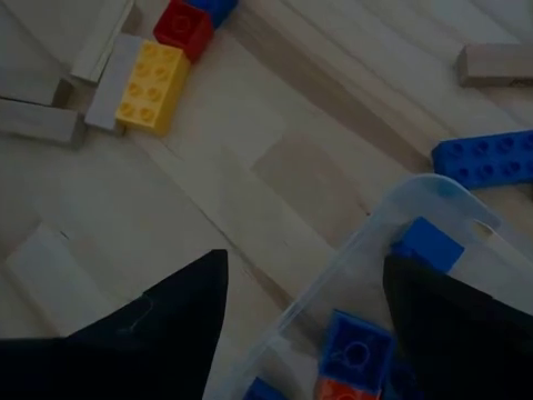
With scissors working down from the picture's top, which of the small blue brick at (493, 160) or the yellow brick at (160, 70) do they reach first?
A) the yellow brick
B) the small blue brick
A
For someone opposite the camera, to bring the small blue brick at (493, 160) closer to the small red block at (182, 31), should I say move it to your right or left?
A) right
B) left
A
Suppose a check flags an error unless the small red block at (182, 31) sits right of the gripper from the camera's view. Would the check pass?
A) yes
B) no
B
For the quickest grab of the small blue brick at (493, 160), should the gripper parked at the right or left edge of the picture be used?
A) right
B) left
A
